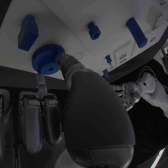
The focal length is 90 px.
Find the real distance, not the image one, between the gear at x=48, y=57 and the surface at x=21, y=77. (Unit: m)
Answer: About 0.096 metres.
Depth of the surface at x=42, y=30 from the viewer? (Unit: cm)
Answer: About 9.1 centimetres.
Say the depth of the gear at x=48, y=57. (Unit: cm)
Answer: About 12.1 centimetres.
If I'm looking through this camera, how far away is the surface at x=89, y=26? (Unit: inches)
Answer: About 3.8 inches.
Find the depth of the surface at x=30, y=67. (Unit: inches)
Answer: About 5.4 inches.
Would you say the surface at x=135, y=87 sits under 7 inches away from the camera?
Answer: No.
